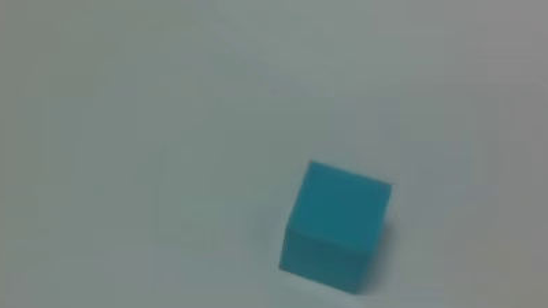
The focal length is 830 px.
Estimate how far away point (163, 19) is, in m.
0.557
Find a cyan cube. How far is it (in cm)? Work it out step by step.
Pixel: (334, 230)
Endpoints: (317, 281), (353, 174)
Apparent span = sqrt((353 - 317)^2 + (281 - 174)^2) = 113 px
True span ≈ 5.8 cm
Distance = focal length * true span / apparent span = 830 * 5.8 / 113 = 42.6 cm
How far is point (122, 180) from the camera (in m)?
0.469
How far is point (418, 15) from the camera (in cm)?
56.6
